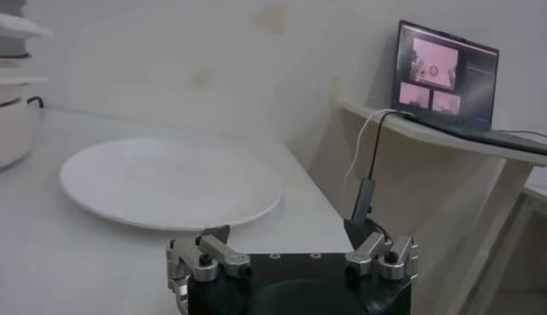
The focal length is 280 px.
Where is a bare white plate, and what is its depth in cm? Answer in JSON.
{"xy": [166, 184], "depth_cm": 44.4}
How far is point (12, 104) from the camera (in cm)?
38.7
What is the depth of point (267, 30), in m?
0.73
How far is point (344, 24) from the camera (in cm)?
76.6
